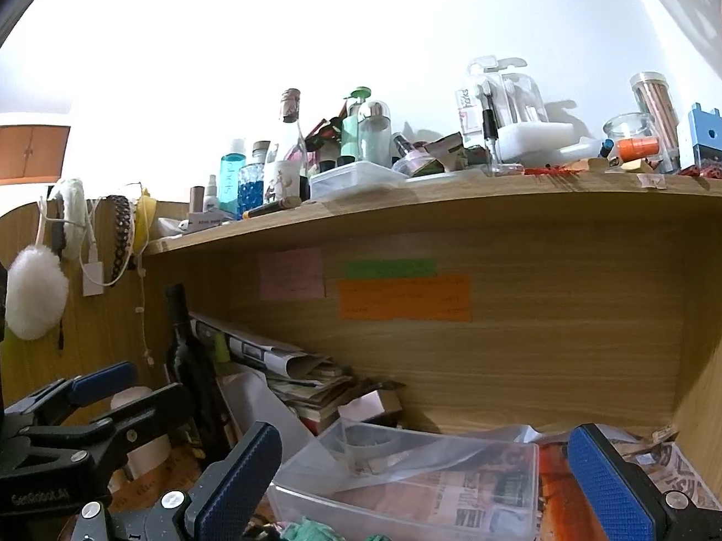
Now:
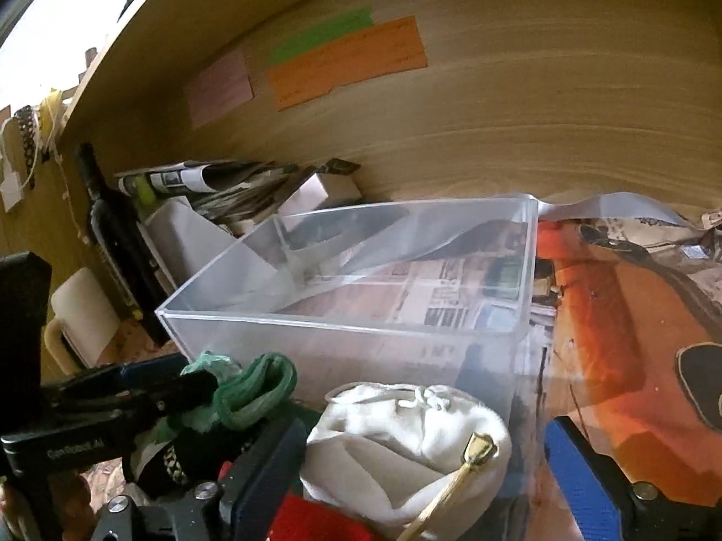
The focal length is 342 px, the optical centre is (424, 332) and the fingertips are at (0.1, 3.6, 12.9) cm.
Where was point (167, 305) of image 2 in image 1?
[276, 480]
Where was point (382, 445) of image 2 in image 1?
out of view
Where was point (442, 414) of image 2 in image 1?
out of view
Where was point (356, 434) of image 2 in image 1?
out of view
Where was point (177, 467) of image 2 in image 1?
out of view
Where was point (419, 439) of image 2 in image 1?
out of view
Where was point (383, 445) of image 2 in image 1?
out of view
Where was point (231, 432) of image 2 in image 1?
out of view
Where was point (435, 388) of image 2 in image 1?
out of view
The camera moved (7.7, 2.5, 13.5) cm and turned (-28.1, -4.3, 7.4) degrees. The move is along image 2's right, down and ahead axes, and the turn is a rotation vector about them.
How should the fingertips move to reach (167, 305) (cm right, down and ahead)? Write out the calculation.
In image 1: (276, 480)
Lens distortion: too large to triangulate
Depth ≈ 20.4 cm
Right of the camera ≈ -19.4 cm
Down from the camera ≈ -2.0 cm
From the fingertips = (right, down, depth) − fingertips = (-19.4, -2.0, 20.4) − (0.1, 3.6, 12.9) = (-19.5, -5.6, 7.5) cm
Between the fingers? no
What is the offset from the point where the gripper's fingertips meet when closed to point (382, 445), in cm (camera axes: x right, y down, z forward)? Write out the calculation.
In image 1: out of view, so can't triangulate
Depth ≈ 12.1 cm
Right of the camera ≈ -1.6 cm
Down from the camera ≈ 4.2 cm
From the fingertips = (right, down, depth) − fingertips = (-1.6, 4.2, 12.1) − (0.1, 3.6, 12.9) = (-1.7, 0.6, -0.8) cm
Between the fingers? yes
